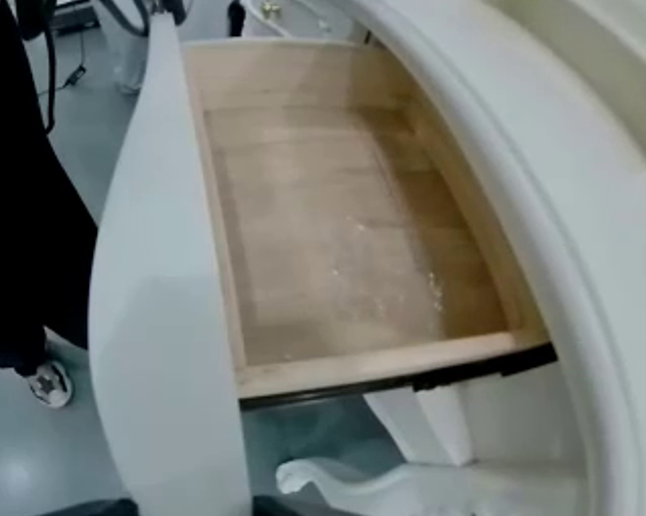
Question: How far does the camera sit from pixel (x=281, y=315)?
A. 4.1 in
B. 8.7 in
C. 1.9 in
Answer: B.

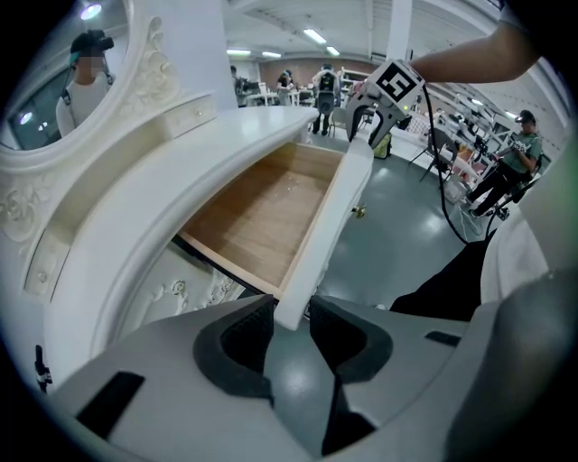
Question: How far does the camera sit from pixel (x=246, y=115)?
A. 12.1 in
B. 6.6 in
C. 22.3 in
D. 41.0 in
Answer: A.

